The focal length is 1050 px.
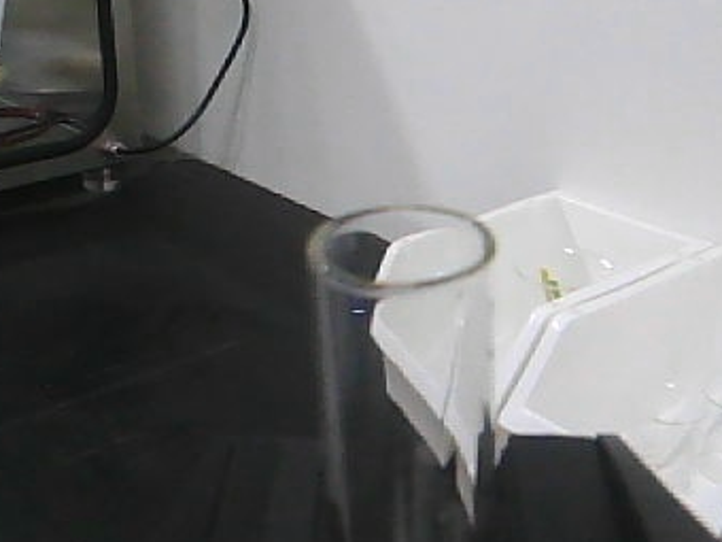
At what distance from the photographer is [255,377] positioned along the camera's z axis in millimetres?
810

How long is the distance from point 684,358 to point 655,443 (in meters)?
0.070

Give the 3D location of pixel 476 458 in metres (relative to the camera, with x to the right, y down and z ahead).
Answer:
(0.011, 0.018, 0.100)

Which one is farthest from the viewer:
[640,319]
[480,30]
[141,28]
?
[141,28]

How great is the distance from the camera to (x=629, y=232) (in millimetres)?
803

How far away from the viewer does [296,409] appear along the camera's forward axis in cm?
76.5

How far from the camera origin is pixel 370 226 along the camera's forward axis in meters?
0.104

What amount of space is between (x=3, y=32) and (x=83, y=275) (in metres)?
0.285

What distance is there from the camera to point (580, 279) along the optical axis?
0.839 meters

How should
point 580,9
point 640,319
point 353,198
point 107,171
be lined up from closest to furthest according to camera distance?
point 640,319
point 580,9
point 353,198
point 107,171

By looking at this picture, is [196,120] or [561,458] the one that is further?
[196,120]

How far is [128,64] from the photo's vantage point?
1155 millimetres

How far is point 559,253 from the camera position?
850mm

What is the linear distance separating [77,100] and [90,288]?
28.4 centimetres

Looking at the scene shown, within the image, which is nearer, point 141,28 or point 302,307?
point 302,307

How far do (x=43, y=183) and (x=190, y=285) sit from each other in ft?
0.983

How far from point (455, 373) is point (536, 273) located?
2.497ft

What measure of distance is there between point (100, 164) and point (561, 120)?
0.562 m

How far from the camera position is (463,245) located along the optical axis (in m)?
0.101

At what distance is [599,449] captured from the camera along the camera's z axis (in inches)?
4.46

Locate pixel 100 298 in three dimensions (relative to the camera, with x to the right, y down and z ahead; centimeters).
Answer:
(-22.7, 2.4, 93.5)

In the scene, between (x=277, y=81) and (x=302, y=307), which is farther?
(x=277, y=81)

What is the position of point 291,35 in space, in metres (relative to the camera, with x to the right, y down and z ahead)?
(-0.071, -0.245, 1.086)
